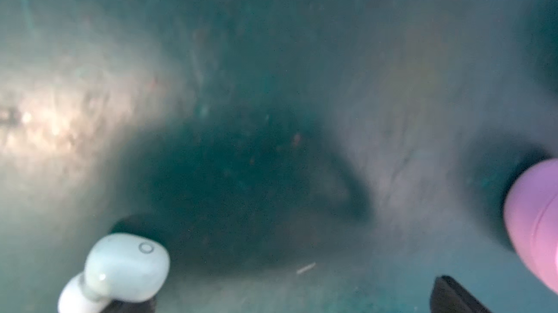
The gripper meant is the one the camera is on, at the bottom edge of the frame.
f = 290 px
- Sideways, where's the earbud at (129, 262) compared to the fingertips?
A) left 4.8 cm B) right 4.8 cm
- A)
